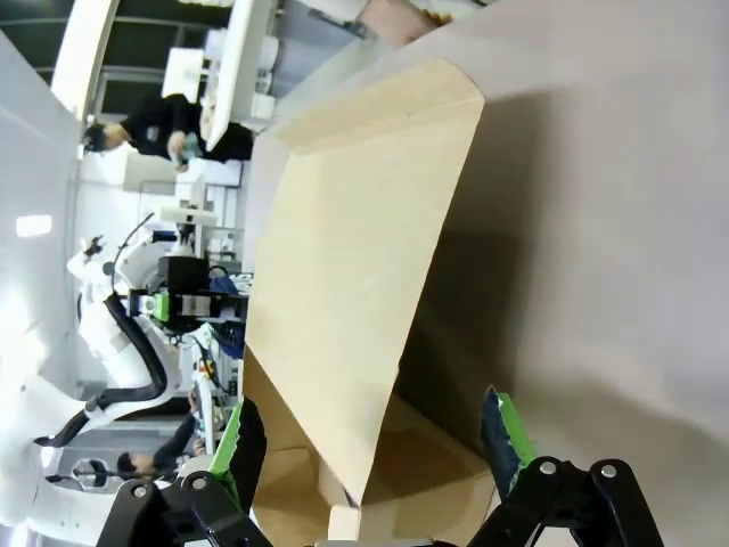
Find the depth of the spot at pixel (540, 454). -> 182 millimeters.
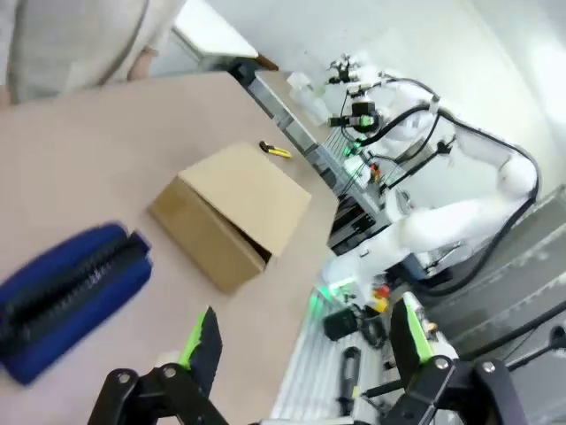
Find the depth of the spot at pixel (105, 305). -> 301 millimeters.
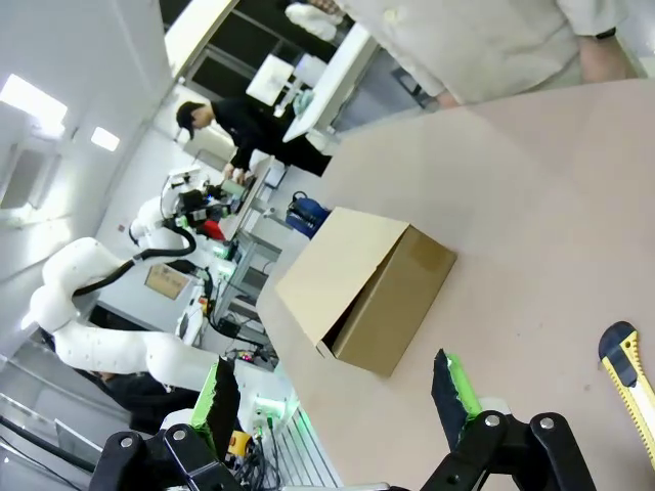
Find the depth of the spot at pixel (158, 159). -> 5466 millimeters.
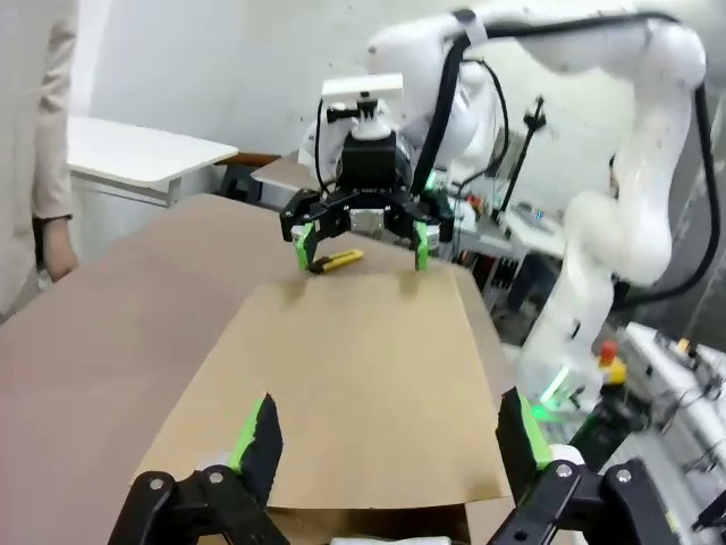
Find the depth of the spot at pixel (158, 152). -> 1000 millimeters.
